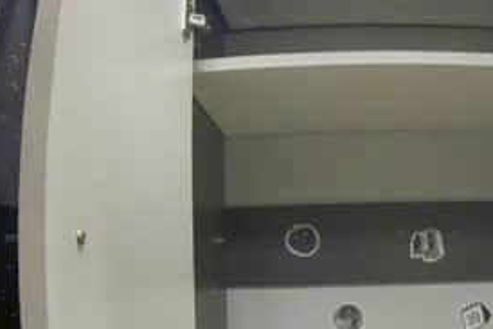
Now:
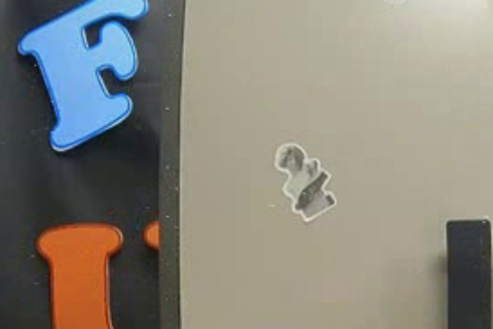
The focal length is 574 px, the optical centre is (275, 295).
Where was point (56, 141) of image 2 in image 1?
hidden
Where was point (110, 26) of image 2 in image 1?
hidden
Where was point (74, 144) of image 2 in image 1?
hidden
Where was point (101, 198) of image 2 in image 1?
hidden
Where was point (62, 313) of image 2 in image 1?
hidden
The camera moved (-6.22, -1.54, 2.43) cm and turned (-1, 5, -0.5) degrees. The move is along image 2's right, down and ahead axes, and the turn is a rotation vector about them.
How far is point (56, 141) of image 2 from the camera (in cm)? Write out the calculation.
Match in image 1: hidden, so can't triangulate
Depth by eye: about 104.4 cm
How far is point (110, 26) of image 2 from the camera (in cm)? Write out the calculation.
Match in image 1: hidden, so can't triangulate
Depth by eye: about 101.8 cm
